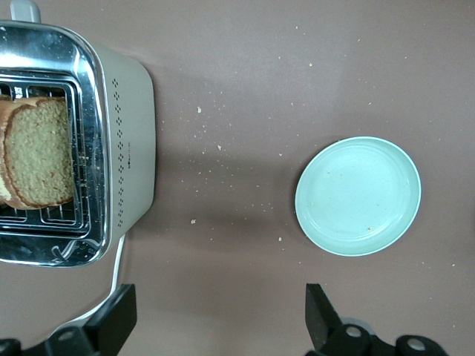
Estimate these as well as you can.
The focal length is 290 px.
[request] How broad is the blue plate? Answer in cm. A rough figure will do. Format: JSON
[reply] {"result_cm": 20}
[request] Compute the depth of the toaster in camera coordinates. Answer in cm. A rough figure will do. Format: JSON
[reply] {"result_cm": 26}
[request] Depth of the blue plate from the viewer? Answer in cm. A rough figure will do. Format: JSON
[reply] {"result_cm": 47}
